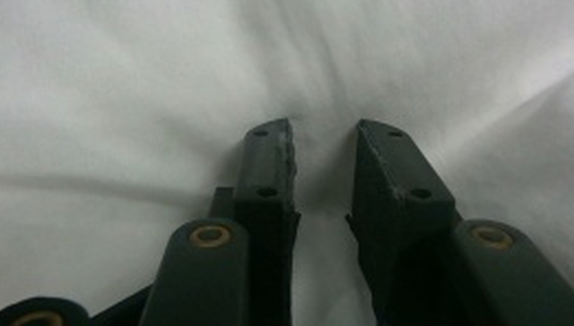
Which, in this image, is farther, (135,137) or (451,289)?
(135,137)

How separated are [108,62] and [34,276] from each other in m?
0.058

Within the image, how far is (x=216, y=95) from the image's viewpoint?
0.132m

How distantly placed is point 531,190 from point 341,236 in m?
0.054

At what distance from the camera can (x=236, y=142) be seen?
0.434 feet

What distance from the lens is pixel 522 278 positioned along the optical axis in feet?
0.208

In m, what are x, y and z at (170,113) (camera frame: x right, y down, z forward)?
(-0.032, -0.014, 0.130)

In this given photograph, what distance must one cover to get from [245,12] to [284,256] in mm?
75

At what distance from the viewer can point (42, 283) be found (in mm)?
103

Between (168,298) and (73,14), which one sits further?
(73,14)

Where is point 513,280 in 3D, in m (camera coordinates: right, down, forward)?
(0.030, 0.015, 0.063)

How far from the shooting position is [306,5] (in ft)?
0.404

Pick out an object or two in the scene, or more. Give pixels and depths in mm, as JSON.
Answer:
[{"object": "white cloth", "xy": [276, 25], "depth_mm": 128}]

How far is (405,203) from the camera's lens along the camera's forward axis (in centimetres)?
7.9

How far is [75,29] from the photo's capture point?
130 mm

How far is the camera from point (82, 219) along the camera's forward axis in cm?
11.8

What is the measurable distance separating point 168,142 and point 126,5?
4.0 cm
